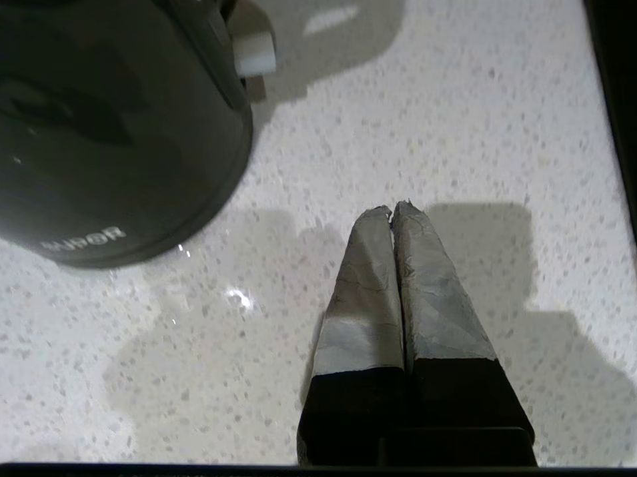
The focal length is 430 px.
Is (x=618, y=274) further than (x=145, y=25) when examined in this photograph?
Yes

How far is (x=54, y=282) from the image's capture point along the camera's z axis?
8.85 inches

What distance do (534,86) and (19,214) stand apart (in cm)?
24.5

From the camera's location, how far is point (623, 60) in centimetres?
22.4

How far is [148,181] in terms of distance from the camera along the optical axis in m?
0.173

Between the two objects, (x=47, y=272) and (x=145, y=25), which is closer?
(x=145, y=25)

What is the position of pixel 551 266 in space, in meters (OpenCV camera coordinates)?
(0.111, 0.013, 0.198)

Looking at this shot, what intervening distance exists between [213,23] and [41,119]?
0.238ft

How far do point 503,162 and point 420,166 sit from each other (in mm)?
43

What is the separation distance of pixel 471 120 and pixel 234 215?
5.30 inches

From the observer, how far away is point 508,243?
20.4 cm

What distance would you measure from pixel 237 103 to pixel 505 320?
158 mm

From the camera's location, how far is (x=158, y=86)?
149 millimetres

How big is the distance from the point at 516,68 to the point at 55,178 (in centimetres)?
22.7

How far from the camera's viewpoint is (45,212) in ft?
0.531

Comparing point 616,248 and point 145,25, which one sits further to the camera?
point 616,248

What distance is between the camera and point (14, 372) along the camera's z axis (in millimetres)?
212

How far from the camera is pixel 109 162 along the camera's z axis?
15.5 cm

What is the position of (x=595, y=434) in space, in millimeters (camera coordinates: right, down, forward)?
(117, 83, 173)

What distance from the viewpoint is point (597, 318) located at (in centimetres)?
18.7

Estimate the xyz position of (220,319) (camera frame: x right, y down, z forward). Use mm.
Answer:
(-46, 38, 209)
